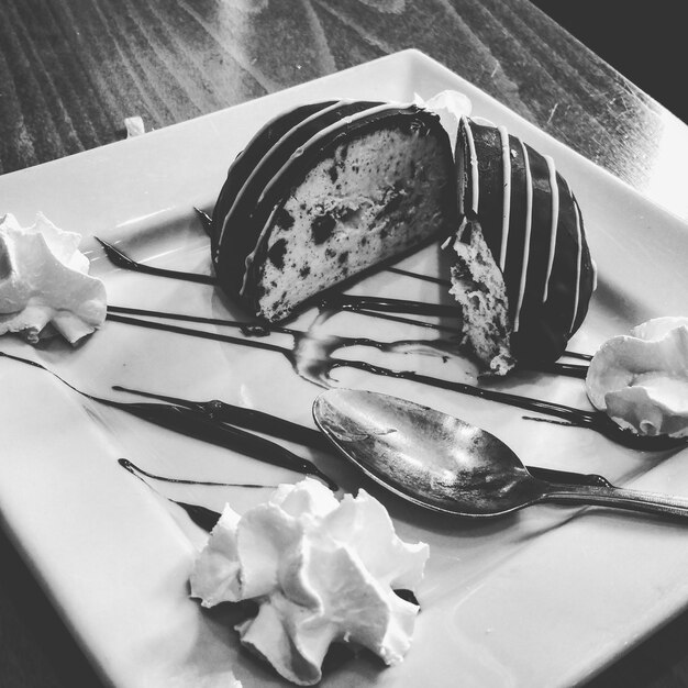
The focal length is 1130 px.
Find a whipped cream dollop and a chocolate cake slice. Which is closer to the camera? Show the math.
Whipped cream dollop: pixel (313, 577), depth ≈ 24.8 cm
Chocolate cake slice: pixel (528, 237), depth ≈ 30.7 cm
Compare the depths: 24.8 < 30.7
Closer: whipped cream dollop
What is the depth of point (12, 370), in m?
0.290
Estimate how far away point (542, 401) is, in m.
0.314
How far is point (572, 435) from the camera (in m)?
0.306
